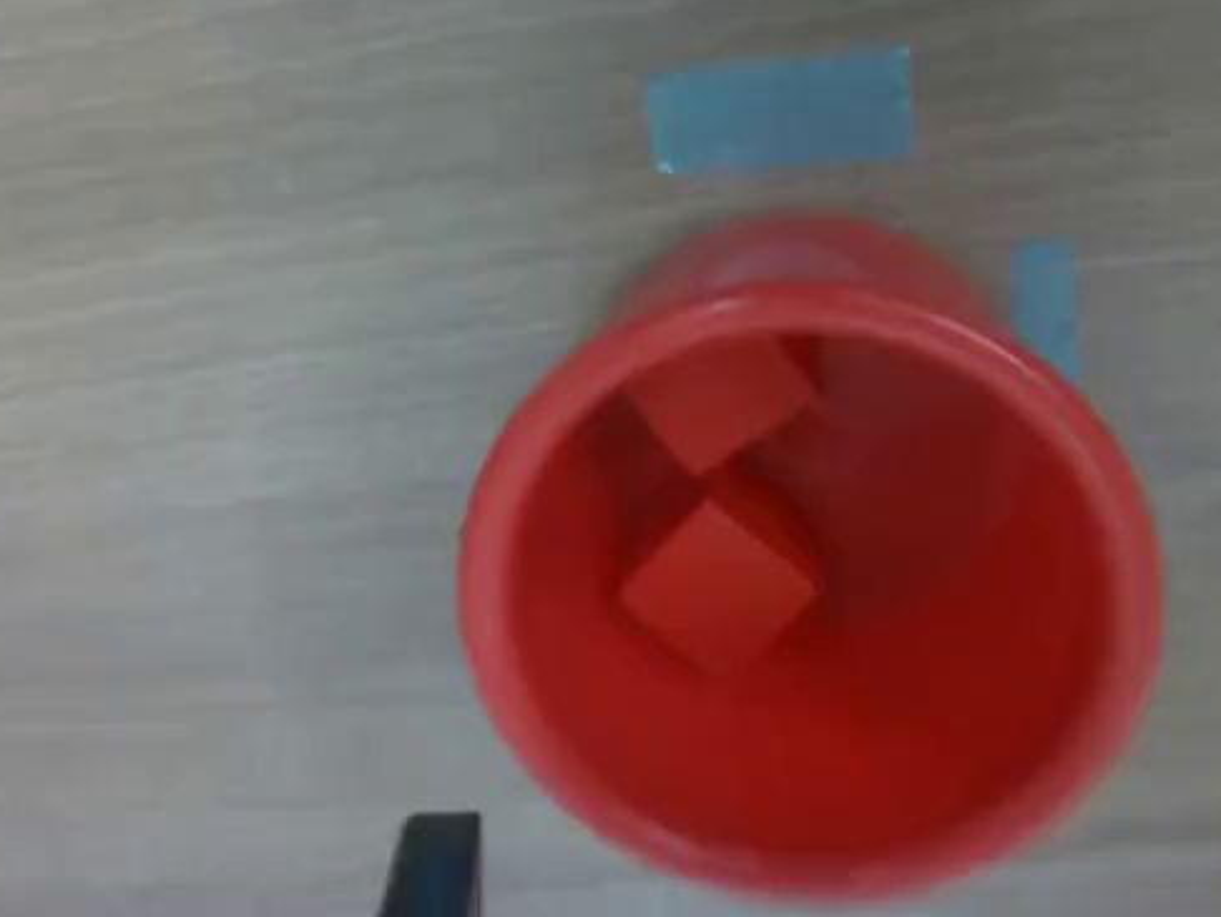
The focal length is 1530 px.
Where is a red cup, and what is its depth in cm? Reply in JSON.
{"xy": [955, 689], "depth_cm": 24.7}
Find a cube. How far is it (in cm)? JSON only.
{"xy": [734, 571], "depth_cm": 26.1}
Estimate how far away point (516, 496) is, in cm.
21.2
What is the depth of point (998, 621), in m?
0.251
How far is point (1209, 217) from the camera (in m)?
0.258
